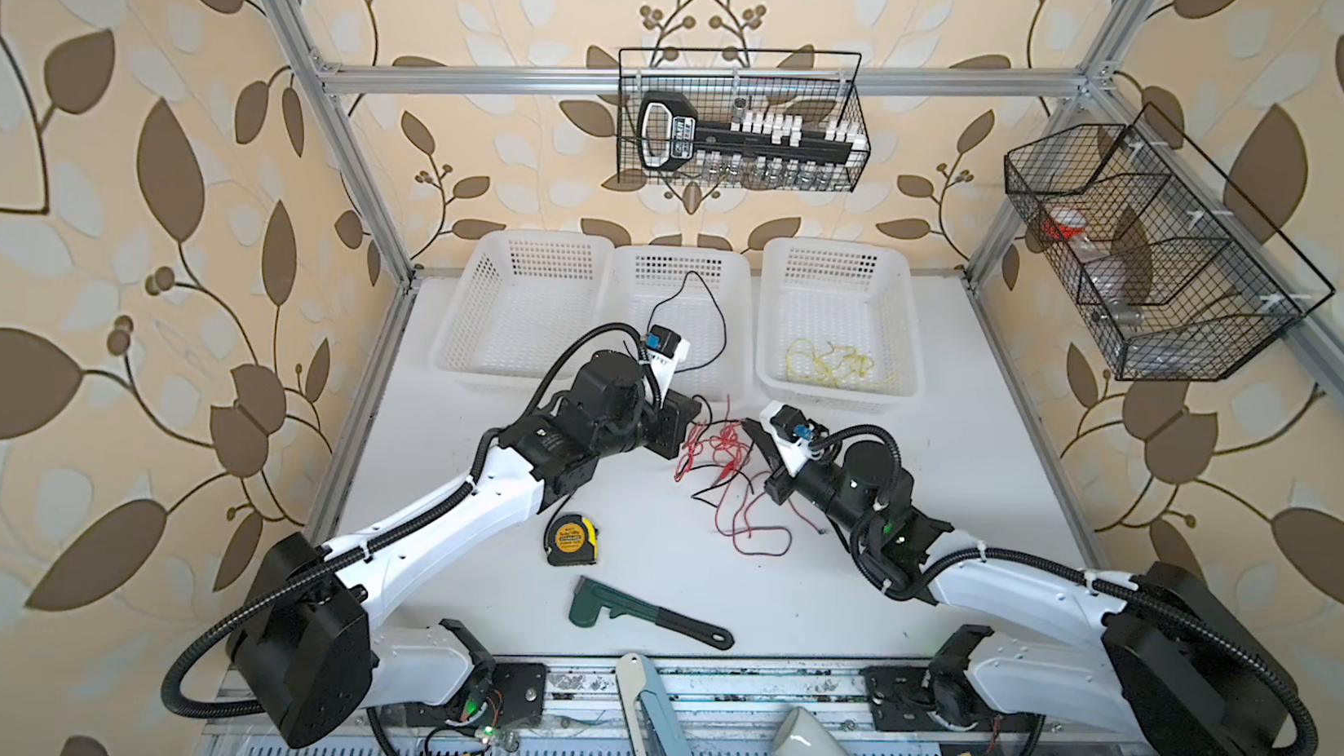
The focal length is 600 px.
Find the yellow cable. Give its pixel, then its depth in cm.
(840, 366), 105.8 cm
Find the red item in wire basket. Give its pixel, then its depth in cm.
(1051, 226), 83.3 cm
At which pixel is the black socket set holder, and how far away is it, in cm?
(671, 132), 85.3 cm
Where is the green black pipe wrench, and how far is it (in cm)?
(591, 596), 81.9 cm
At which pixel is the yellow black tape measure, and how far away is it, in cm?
(574, 540), 85.2 cm
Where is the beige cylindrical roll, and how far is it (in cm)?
(798, 744), 67.2 cm
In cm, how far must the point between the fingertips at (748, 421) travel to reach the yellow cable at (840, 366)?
33.1
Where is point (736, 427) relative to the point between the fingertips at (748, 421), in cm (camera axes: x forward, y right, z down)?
1.4, -1.3, 1.1
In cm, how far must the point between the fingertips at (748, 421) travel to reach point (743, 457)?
9.5
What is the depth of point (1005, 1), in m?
0.853
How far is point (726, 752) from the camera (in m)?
0.720
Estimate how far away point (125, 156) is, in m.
0.634
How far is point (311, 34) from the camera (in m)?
0.899
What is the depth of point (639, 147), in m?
0.873
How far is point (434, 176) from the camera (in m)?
1.087
